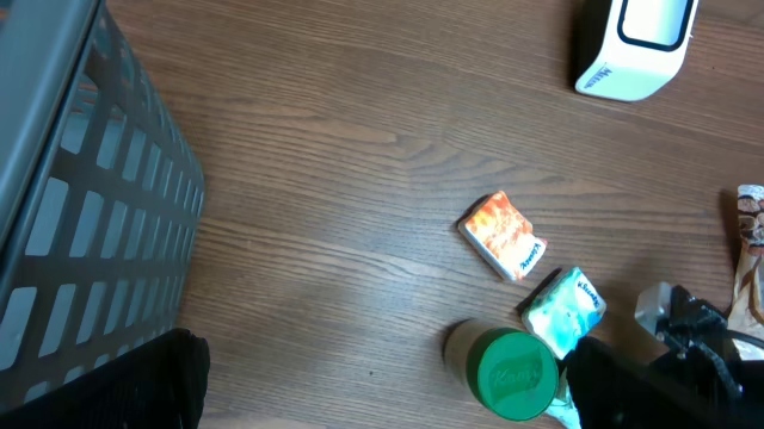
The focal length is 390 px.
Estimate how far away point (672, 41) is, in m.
0.379
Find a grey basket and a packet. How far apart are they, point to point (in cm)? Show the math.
Grey basket: pixel (102, 180), depth ≈ 15.6 cm
Packet: pixel (497, 230), depth ≈ 36.6 cm
Offset across the image ≈ 22.3 cm
Depth offset = 36.6 - 15.6 = 21.0 cm
Distance = √(offset across the image² + depth offset²) = √(22.3² + 21.0²) = 30.6 cm
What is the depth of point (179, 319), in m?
0.343
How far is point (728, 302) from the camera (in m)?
0.422
